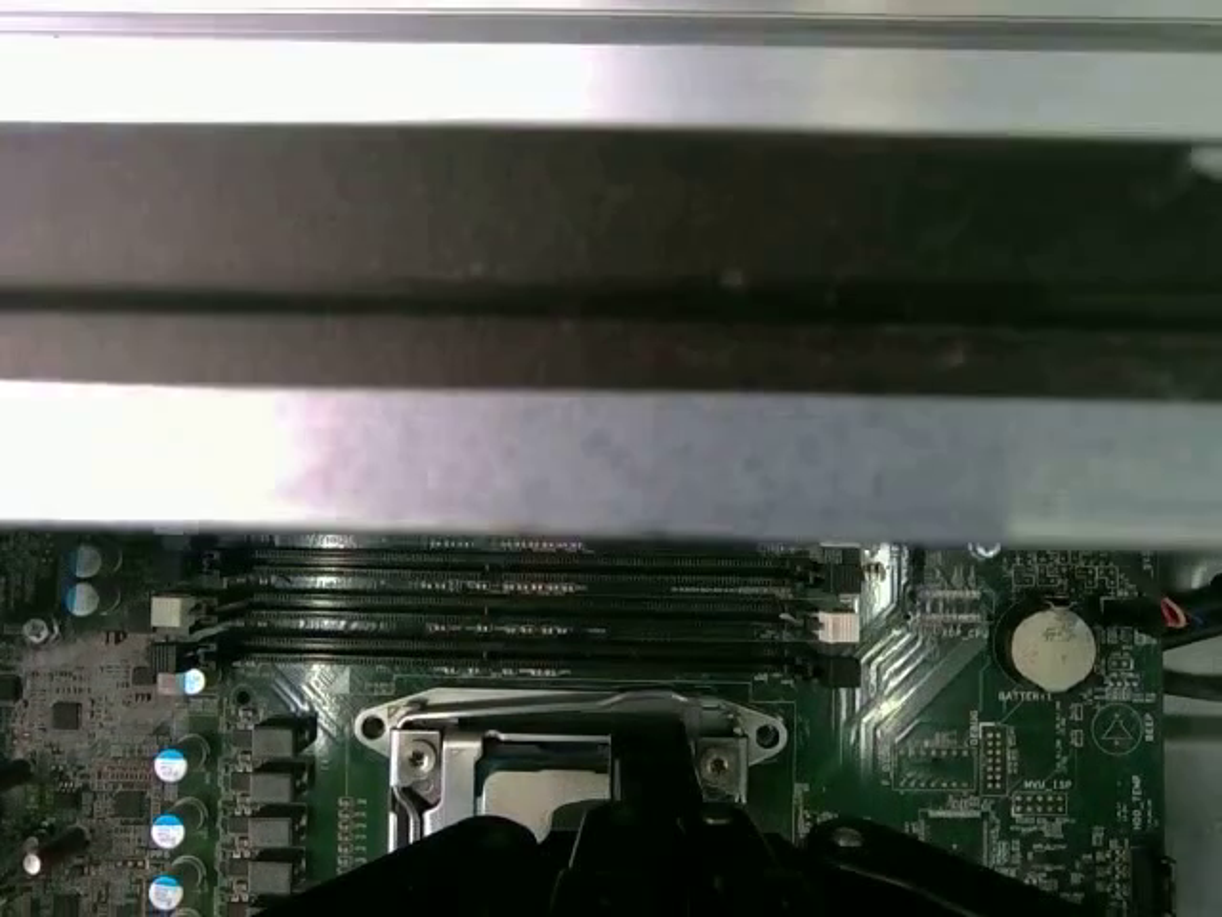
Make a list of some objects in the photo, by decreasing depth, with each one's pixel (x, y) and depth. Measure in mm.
- green computer motherboard: [178, 713], 181 mm
- black memory slot: [304, 621], 180 mm
- black memory slot: [281, 577], 180 mm
- black memory slot: [663, 612], 180 mm
- black memory slot: [550, 654], 180 mm
- black memory slot: [778, 566], 178 mm
- blue and silver capacitor: [184, 879], 176 mm
- blue and silver capacitor: [186, 818], 176 mm
- blue and silver capacitor: [92, 558], 175 mm
- blue and silver capacitor: [83, 598], 174 mm
- blue and silver capacitor: [170, 765], 172 mm
- silver metal bar: [743, 467], 33 mm

